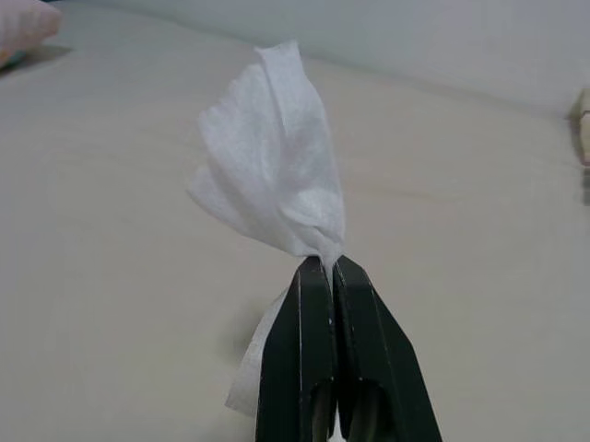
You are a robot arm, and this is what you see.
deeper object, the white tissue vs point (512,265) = point (512,265)
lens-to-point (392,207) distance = 45.8 centimetres
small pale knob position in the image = not in frame
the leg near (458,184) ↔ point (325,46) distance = not in the image
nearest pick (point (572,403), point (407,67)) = point (572,403)
